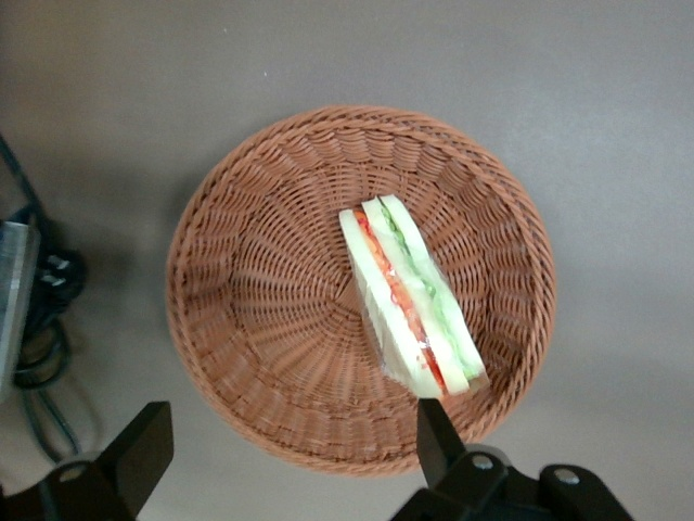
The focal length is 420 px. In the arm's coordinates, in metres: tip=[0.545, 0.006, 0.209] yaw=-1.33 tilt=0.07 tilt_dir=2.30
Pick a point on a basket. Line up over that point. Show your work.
Basket: at (271, 327)
Going straight down, the gripper lands at: (347, 285)
Error right in the picture ~ -0.068 m
Error up in the picture ~ -0.040 m
Picture right, in the arm's axes = (cos(yaw), sin(yaw)) = (cos(-1.33), sin(-1.33)) = (0.238, -0.971)
Picture up, in the arm's axes = (-sin(yaw), cos(yaw)) = (0.971, 0.238)
Move = error right * picture right + error up * picture up = -0.068 * (0.238, -0.971) + (-0.040) * (0.971, 0.238) = (-0.055, 0.057) m
Goal = tip + move = (0.545, 0.006) + (-0.055, 0.057) = (0.490, 0.063) m
Distance to move = sqrt((-0.055)**2 + 0.057**2) = 0.079 m
Lined up to begin with (within 0.02 m)? 0.079 >= 0.02, so no
